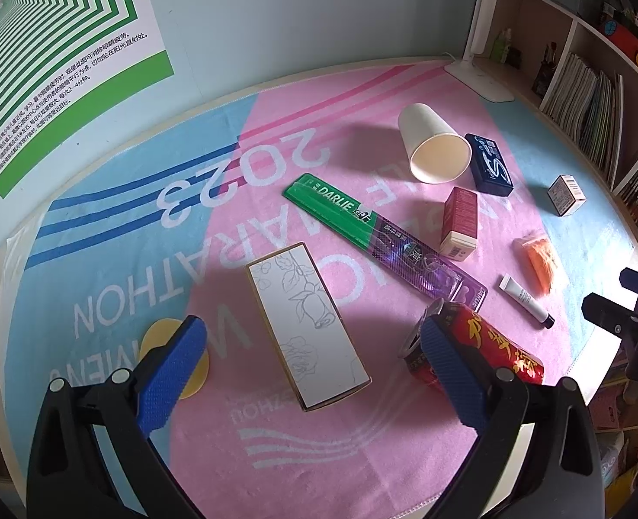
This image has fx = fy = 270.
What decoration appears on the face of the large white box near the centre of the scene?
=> The white box is decorated with line drawings of flowers.
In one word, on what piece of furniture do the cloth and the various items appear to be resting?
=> Table
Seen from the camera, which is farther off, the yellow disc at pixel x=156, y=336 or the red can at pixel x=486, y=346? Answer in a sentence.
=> My answer is the yellow disc.
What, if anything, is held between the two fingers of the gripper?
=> Nothing at all
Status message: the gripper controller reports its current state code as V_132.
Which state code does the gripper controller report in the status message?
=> The gripper controller reports the state code V_132.
